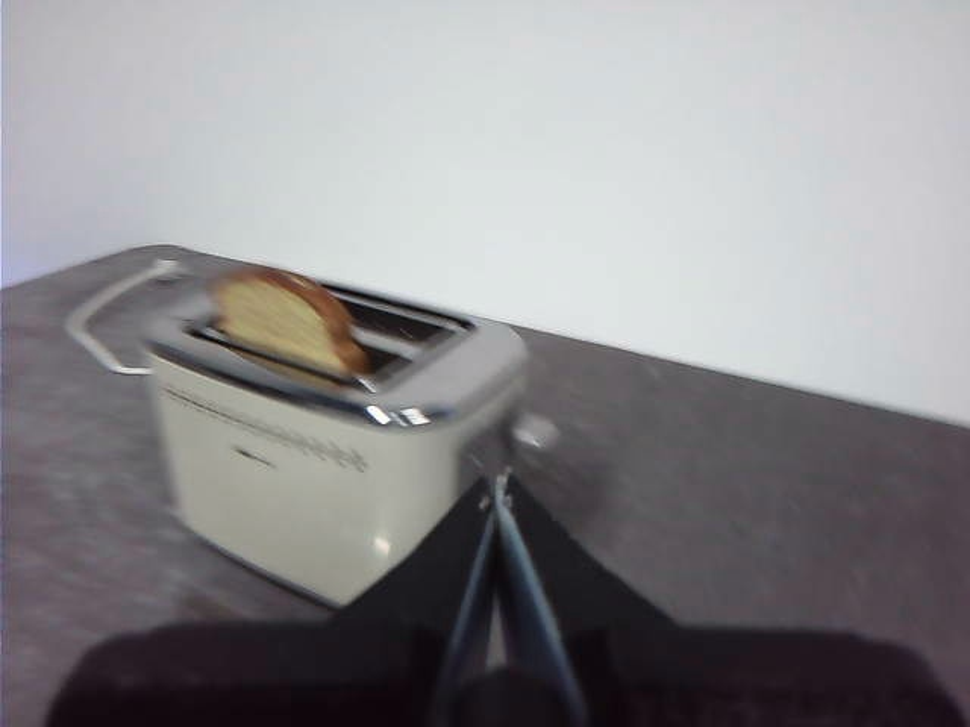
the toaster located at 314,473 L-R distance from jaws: Left by 109 millimetres.
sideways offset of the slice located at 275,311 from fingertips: Left by 134 millimetres.
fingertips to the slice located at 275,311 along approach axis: 291 millimetres.
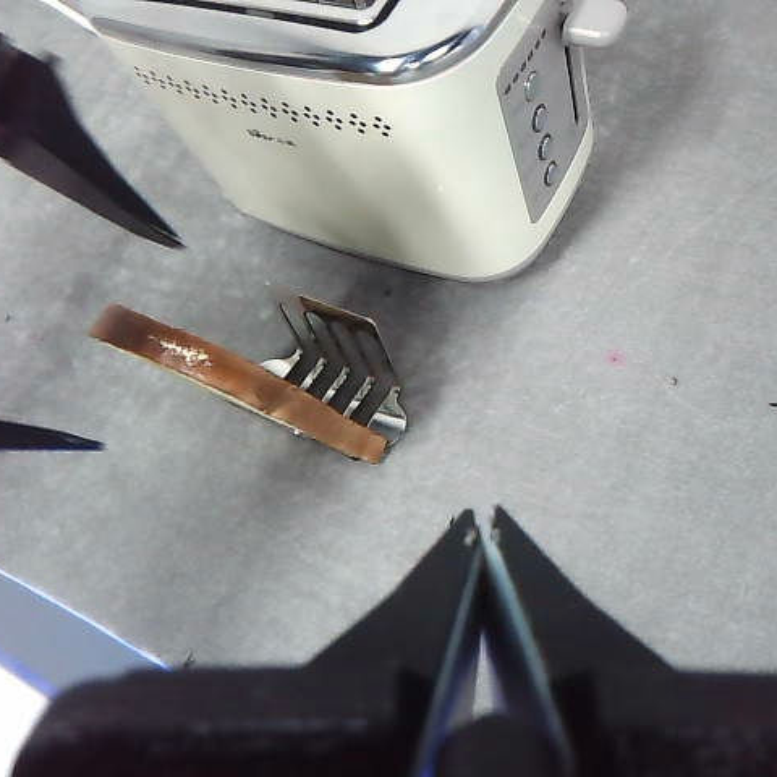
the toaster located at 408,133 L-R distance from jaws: Left by 35 millimetres.
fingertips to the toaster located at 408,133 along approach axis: 252 millimetres.
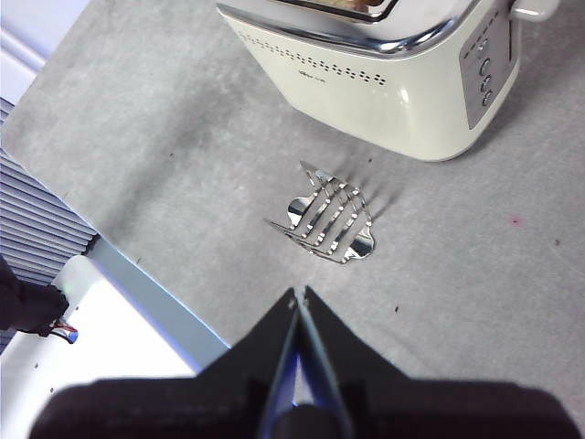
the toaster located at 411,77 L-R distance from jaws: Right by 78 millimetres.
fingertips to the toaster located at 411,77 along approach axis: 202 millimetres.
